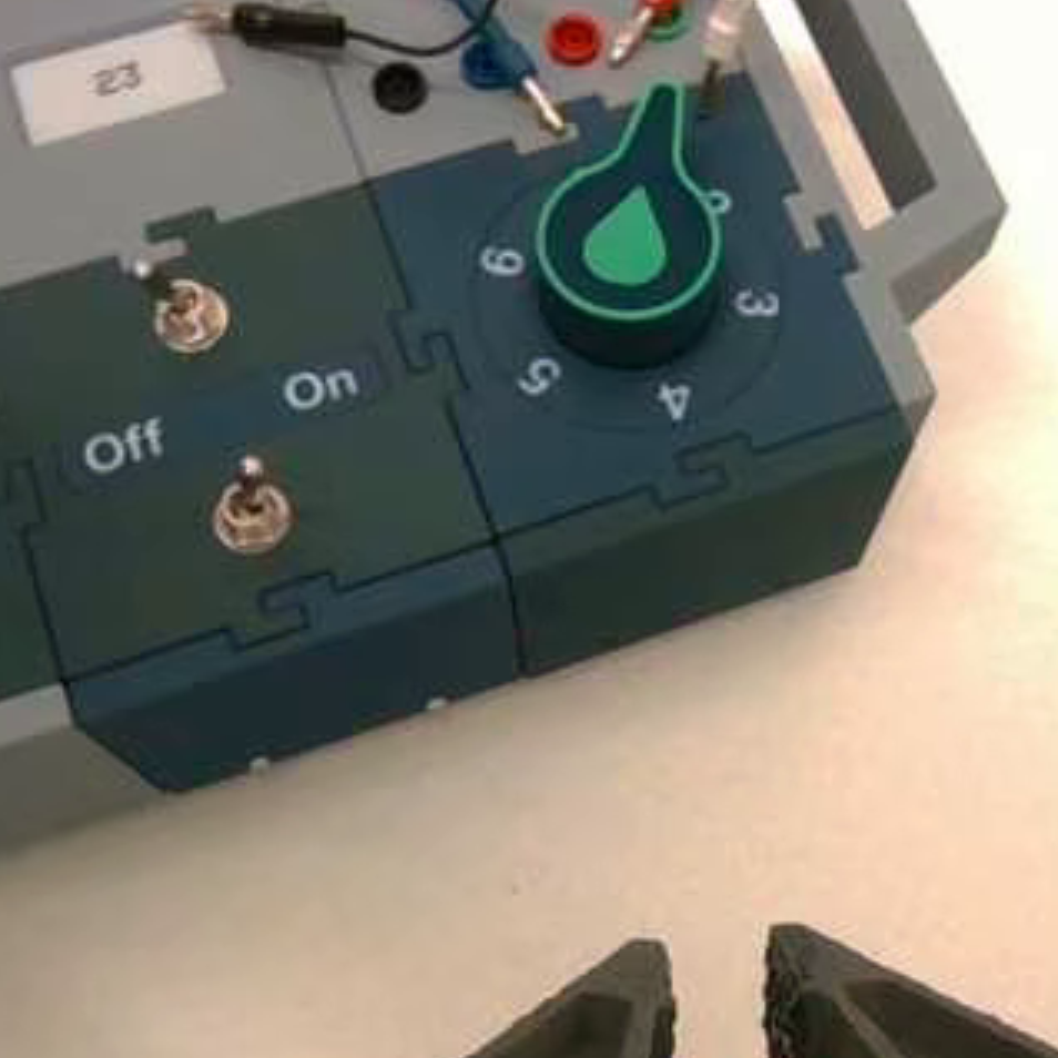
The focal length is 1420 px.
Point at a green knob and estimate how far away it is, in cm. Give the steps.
Location: (630, 227)
Edges: (628, 124), (628, 367)
Apparent size = 367 - 124 = 243 px
True size ≈ 5.6 cm
Depth = focal length * true size / apparent size = 1420 * 5.6 / 243 = 32.7 cm
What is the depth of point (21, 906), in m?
0.383
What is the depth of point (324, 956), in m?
0.381
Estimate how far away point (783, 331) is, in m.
0.334
